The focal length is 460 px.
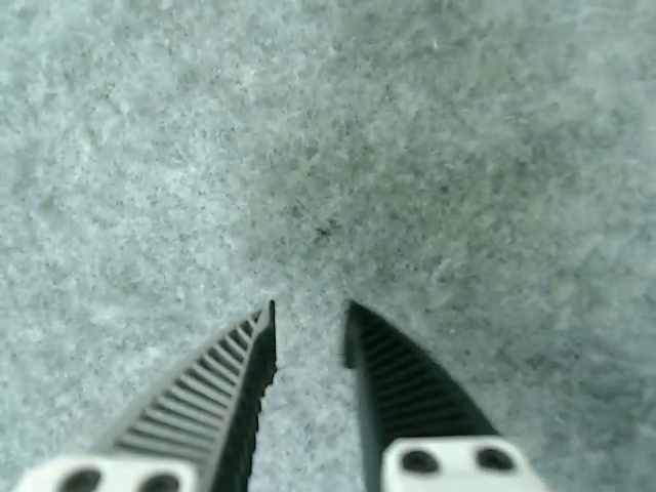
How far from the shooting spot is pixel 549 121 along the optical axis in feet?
0.39

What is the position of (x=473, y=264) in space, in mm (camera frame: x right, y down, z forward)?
(42, 6, 125)

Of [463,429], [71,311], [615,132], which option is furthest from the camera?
[71,311]

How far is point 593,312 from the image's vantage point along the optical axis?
0.12m

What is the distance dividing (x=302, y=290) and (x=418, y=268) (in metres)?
0.03

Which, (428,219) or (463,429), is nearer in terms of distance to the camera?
(463,429)

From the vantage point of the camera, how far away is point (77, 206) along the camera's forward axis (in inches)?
5.29

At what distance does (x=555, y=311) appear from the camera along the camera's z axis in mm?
125

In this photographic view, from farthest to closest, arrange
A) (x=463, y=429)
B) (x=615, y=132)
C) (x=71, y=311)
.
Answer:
(x=71, y=311) → (x=615, y=132) → (x=463, y=429)

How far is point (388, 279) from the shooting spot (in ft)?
0.42

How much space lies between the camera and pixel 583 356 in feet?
0.41

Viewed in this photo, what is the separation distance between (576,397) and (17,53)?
181 mm

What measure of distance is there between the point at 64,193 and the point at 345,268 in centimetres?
8.3

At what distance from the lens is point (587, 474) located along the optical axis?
0.13 metres

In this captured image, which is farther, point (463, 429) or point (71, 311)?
point (71, 311)

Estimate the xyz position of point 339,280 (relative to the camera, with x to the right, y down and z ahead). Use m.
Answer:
(0.006, 0.011, 0.129)

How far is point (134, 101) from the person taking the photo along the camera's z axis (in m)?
0.13

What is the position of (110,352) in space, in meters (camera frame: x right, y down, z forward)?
(-0.062, 0.033, 0.139)

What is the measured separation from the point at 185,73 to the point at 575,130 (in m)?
0.10

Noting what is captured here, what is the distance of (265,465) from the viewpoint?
138 millimetres

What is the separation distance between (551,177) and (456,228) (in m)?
0.03

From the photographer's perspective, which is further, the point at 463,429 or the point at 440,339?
the point at 440,339

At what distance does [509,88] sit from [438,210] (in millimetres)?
35
